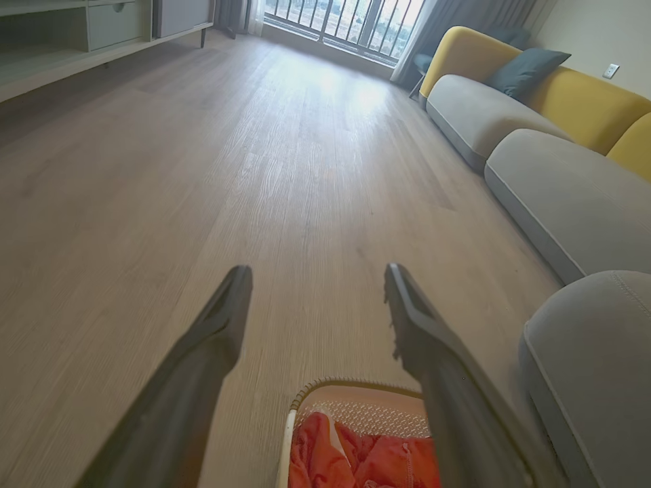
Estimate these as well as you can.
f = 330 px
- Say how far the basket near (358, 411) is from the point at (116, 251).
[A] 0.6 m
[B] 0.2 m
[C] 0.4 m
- [A] 0.6 m
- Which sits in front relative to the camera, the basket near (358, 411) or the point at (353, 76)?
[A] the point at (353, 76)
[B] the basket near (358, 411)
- [B] the basket near (358, 411)
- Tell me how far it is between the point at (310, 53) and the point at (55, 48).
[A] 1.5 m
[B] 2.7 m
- [B] 2.7 m
